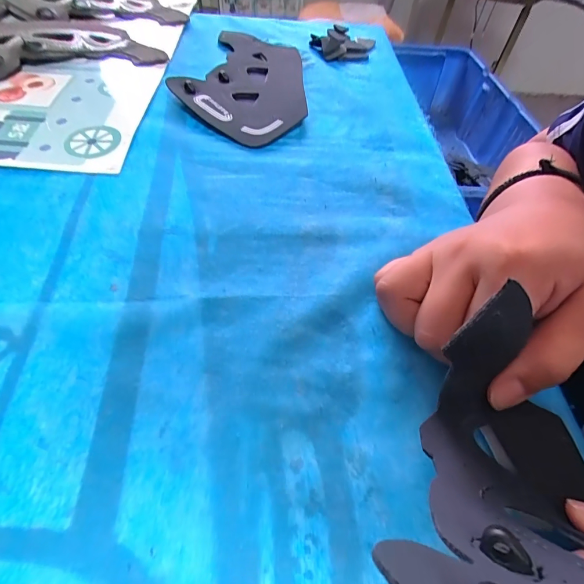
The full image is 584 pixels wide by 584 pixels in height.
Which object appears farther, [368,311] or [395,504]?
[368,311]

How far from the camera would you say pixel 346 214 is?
0.23m

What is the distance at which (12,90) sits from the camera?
298 millimetres

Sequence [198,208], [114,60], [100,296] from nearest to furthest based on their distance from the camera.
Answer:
[100,296] < [198,208] < [114,60]

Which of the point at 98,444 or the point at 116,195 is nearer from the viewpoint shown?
the point at 98,444

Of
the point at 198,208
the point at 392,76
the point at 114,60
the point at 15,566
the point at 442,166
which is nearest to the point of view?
the point at 15,566

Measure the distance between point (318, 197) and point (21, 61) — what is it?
0.31m

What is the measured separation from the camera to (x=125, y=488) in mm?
135

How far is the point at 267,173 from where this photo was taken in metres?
0.26

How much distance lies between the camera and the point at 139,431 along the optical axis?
0.15 meters

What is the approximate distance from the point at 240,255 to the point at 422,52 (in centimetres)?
119.2

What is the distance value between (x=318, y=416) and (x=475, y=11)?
244.1 centimetres

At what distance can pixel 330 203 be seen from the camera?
24.1 cm

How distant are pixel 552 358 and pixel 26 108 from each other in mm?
389

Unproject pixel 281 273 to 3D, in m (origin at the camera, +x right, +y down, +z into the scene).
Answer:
(-0.006, -0.010, 0.200)

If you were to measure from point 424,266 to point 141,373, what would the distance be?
142mm

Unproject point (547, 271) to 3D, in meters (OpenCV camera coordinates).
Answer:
(0.101, -0.008, 0.138)

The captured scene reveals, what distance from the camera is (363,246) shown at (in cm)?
21.5

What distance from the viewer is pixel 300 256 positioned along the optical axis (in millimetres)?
209

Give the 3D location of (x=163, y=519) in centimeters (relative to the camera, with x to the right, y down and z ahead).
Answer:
(-4.7, 8.3, 12.8)

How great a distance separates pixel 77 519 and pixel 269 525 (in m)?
0.07

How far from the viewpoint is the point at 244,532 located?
12.9cm

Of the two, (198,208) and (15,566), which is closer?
(15,566)
